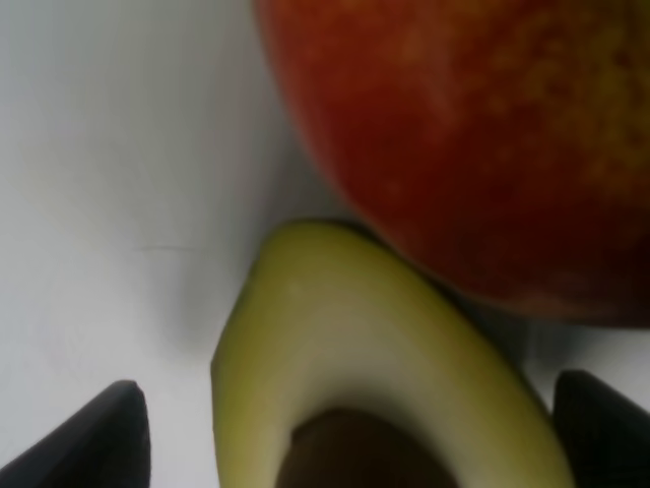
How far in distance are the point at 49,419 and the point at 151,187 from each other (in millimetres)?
80

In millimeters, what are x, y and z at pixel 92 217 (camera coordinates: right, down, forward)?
(-55, -5, 147)

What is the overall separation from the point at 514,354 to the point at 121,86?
0.106m

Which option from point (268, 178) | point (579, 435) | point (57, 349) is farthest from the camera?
point (57, 349)

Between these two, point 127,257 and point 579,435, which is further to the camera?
point 127,257

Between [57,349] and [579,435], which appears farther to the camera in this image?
[57,349]

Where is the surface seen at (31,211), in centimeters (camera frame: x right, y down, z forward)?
(-7.0, -0.7, 14.9)

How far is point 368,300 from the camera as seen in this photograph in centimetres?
11.3

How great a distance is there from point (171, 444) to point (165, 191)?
0.074 meters

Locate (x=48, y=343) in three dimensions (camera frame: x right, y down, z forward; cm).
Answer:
(-7.3, 2.7, 16.4)

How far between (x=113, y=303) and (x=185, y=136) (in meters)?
0.049

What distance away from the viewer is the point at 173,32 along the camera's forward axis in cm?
12.7

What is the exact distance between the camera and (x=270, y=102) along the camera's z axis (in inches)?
5.09

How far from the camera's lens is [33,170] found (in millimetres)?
144

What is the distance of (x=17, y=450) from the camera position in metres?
0.181

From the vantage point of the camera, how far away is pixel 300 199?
5.37 inches

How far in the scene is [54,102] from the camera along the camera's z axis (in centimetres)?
13.7

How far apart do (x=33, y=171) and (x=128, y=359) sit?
0.174 feet

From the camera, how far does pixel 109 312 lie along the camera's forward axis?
157 millimetres

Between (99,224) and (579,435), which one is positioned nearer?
(579,435)

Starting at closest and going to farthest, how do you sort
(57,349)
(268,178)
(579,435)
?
(579,435) < (268,178) < (57,349)

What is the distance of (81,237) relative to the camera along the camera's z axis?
150 millimetres

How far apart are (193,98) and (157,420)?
0.089 meters
